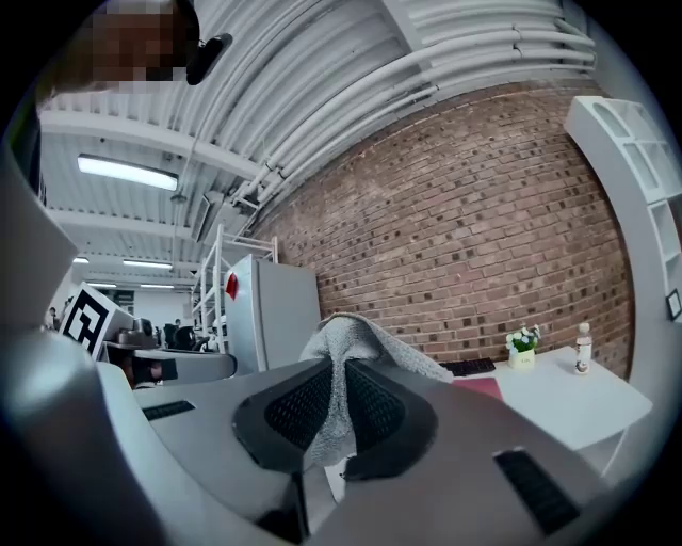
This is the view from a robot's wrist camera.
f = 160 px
I need to know which of pixel (292, 256) and pixel (450, 194) is farther from the camera.
Answer: Pixel (292, 256) is farther.
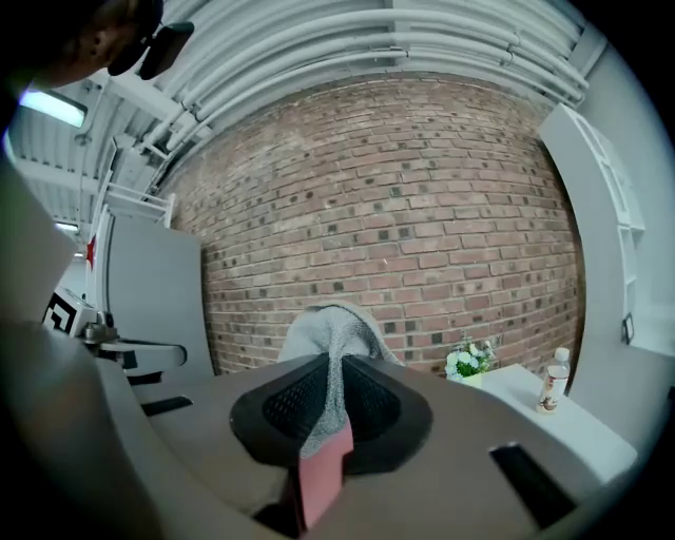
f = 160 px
I need to know which of pixel (277, 172) and pixel (317, 381) is farther from the camera.
Answer: Pixel (277, 172) is farther.
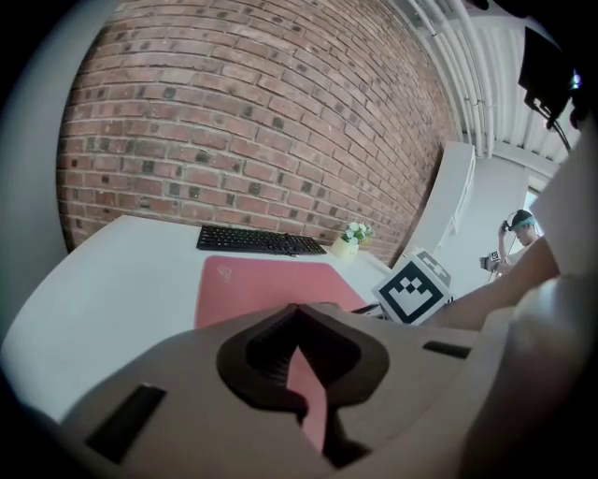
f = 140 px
I need to know which of pixel (174, 289) and pixel (209, 175) is farther from the camera.
Answer: Pixel (209, 175) is farther.
